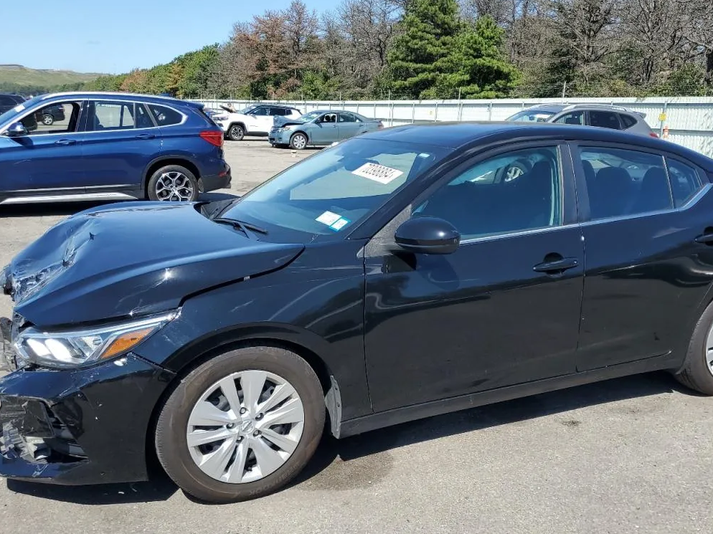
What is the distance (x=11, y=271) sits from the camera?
3.99 meters

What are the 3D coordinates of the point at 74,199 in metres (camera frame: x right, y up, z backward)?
(-3.90, 0.93, -10.03)

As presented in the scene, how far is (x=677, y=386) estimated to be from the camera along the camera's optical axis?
14.9 feet

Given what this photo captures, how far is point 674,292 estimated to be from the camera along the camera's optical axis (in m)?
3.96

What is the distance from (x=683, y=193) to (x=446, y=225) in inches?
71.2

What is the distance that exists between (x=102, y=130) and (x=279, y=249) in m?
7.65

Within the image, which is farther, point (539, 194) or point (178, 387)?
point (539, 194)

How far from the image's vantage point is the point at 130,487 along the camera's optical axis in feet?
10.8

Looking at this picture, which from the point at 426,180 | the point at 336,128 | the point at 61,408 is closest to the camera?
the point at 61,408

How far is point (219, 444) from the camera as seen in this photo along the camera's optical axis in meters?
3.06

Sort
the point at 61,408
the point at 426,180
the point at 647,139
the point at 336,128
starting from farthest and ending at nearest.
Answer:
the point at 336,128, the point at 647,139, the point at 426,180, the point at 61,408

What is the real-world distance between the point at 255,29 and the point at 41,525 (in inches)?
2633

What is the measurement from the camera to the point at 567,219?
373cm

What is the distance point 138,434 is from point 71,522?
1.67ft

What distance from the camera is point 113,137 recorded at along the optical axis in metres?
9.99

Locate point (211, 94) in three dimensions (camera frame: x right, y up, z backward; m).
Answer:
(-15.55, 18.45, -77.50)

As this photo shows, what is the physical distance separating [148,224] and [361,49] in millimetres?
58871

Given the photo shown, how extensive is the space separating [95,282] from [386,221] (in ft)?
4.36

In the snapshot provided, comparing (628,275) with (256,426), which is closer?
(256,426)

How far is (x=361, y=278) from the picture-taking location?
10.6 ft

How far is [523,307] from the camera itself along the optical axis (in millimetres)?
3548

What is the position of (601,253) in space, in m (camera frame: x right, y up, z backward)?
(1.31, 0.07, -3.74)
